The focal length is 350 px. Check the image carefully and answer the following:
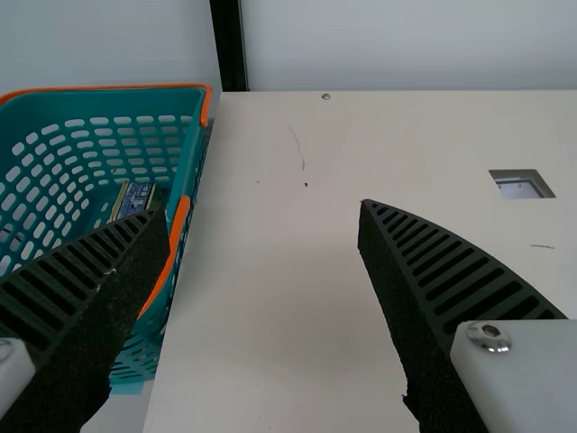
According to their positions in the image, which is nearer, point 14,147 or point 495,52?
point 14,147

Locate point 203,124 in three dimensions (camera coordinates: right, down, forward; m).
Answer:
(-0.107, -0.109, 0.441)

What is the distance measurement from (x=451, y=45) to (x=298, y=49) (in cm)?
24.9

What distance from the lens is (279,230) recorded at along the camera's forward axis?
0.395m

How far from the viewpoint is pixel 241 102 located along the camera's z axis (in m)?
0.561

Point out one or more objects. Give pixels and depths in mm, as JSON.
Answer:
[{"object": "basket", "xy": [191, 148], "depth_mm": 396}]

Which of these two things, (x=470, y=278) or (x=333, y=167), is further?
(x=333, y=167)

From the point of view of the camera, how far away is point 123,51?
0.570 metres

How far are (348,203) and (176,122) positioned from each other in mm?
297

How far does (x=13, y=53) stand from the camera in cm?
57.1

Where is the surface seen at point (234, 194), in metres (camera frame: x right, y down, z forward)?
(-0.066, -0.020, 0.430)

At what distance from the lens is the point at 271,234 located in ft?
1.280

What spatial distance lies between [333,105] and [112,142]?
360 mm

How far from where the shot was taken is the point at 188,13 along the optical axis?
0.529 metres

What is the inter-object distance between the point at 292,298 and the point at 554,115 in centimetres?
50.7

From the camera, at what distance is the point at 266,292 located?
1.131ft

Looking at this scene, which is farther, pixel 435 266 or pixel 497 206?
pixel 497 206

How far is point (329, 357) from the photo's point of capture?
30.3 centimetres
